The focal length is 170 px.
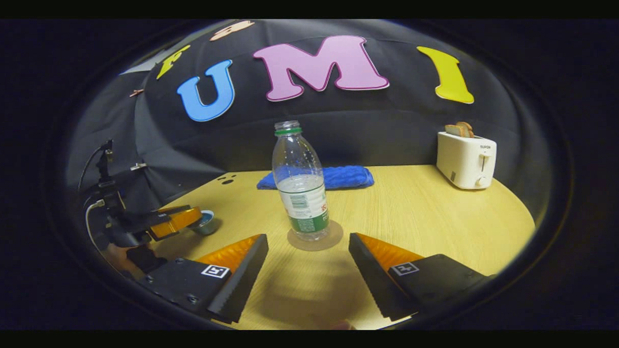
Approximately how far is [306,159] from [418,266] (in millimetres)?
164

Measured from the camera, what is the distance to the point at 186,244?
25.9 cm

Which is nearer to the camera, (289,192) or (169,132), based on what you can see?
(289,192)

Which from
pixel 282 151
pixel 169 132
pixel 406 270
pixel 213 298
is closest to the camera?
pixel 213 298

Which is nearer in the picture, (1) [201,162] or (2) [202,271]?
(2) [202,271]

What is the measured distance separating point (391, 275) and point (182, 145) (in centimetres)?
91.8

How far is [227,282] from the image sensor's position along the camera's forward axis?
0.203 feet

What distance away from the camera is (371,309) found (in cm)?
11.0

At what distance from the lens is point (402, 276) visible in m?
0.062

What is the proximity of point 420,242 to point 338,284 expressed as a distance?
0.145 metres

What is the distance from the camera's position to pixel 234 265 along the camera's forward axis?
82mm

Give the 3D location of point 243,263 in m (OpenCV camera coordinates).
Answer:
(-0.042, 0.064, 0.085)

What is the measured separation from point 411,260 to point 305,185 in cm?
14.6

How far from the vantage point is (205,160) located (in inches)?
27.69

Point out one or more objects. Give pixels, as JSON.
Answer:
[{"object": "round coaster", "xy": [317, 245]}]

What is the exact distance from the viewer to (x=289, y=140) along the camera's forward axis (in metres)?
0.190

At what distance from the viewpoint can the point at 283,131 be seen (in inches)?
7.41

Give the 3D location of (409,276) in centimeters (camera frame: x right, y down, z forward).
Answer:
(5.5, 5.9, 6.0)
